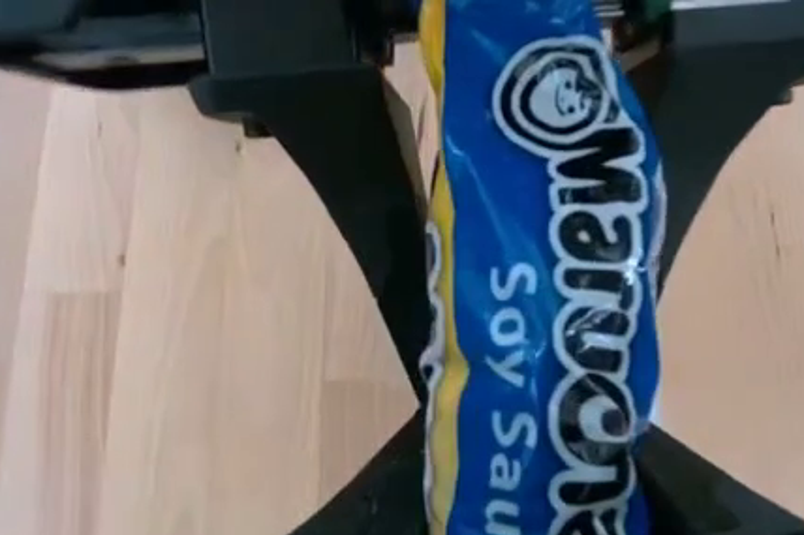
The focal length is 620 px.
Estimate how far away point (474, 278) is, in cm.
6.9
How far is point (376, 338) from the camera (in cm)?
26.2
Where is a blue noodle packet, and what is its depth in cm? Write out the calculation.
Location: (540, 363)
Edge pixels: (432, 337), (656, 337)
Size in the image = 656 − 432 = 224 px
True size ≈ 2.5 cm
Depth = focal length × true size ÷ size in the image = 620 × 2.5 ÷ 224 = 6.9 cm
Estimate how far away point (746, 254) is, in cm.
26.7
